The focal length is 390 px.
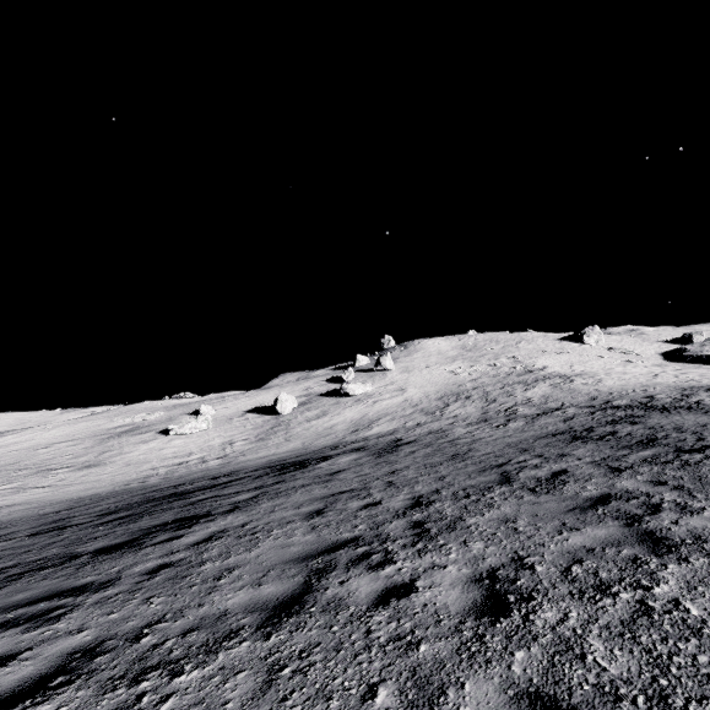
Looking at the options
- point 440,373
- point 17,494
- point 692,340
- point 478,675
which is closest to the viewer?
point 478,675

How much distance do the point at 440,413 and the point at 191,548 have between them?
79.5 ft

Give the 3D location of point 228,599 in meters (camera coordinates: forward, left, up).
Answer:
(4.65, 1.48, -2.89)

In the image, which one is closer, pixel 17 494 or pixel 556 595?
pixel 556 595

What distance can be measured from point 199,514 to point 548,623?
9.18m

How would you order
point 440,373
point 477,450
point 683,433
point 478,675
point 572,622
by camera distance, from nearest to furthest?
point 478,675 < point 572,622 < point 683,433 < point 477,450 < point 440,373

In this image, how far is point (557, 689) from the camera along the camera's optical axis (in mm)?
2492

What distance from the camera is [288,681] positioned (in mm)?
2990

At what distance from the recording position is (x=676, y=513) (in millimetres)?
5103

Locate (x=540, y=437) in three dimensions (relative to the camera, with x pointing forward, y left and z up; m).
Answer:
(14.21, -6.74, -3.03)

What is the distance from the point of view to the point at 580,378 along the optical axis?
3410cm

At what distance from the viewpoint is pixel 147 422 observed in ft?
144

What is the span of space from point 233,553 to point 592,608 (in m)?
5.15

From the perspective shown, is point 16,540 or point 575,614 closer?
point 575,614

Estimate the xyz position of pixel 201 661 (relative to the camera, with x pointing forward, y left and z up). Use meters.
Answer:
(3.44, 1.33, -2.67)

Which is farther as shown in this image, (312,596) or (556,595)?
(312,596)

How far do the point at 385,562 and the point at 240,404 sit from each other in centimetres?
4527

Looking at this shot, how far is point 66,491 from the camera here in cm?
2383

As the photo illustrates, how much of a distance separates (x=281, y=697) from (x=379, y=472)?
959 cm

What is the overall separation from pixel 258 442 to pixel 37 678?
28956 millimetres

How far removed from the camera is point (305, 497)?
33.5ft

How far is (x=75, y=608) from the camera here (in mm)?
5091

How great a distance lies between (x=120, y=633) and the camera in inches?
166
